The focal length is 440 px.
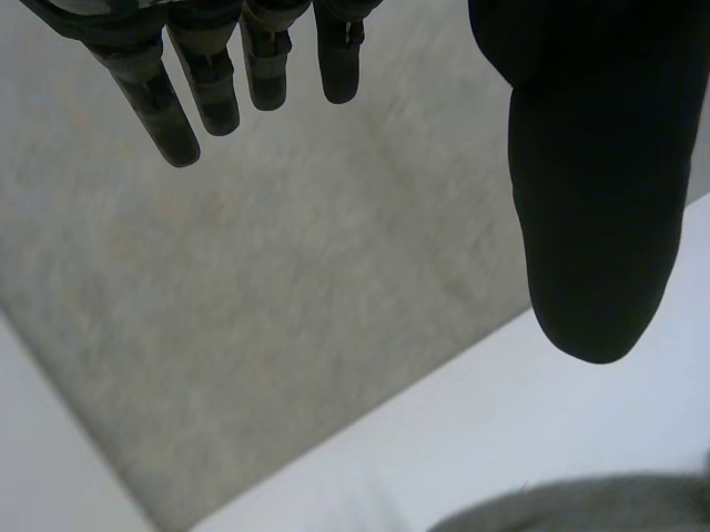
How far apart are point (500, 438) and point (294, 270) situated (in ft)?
1.219

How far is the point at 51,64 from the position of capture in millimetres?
581

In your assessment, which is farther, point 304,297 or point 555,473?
point 304,297

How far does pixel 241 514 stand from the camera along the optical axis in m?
0.630

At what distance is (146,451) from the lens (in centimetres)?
64.8

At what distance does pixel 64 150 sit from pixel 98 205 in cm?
8.4

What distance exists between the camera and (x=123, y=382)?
2.075 feet

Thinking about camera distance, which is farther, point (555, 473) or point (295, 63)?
point (295, 63)

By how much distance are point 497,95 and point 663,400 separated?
1.724 ft

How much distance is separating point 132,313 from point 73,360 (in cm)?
10.3

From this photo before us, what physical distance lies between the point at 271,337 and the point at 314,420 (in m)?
0.156

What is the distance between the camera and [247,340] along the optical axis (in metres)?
0.670

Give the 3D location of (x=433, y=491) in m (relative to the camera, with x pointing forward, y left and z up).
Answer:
(0.488, -0.087, -0.251)

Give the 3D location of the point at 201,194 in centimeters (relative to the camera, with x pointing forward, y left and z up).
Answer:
(63.8, 22.7, 11.1)

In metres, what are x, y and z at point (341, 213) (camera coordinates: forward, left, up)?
(0.689, 0.024, 0.089)

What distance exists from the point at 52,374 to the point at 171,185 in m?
0.313

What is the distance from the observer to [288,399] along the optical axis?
692mm

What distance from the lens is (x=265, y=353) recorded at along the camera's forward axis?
678 millimetres

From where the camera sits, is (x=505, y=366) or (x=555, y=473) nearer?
(x=555, y=473)

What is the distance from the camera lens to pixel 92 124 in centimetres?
59.7

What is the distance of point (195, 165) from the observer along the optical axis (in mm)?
633
